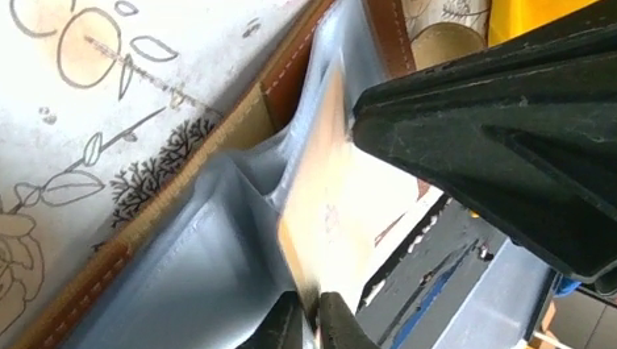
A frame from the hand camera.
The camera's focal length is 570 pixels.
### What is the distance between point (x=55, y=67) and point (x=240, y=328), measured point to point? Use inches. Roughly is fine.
~3 in

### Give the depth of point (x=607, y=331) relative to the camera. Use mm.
~4162 mm

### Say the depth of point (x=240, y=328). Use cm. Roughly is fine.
~15 cm

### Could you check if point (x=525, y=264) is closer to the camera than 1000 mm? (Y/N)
Y

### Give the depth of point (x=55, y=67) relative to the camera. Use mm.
~90 mm

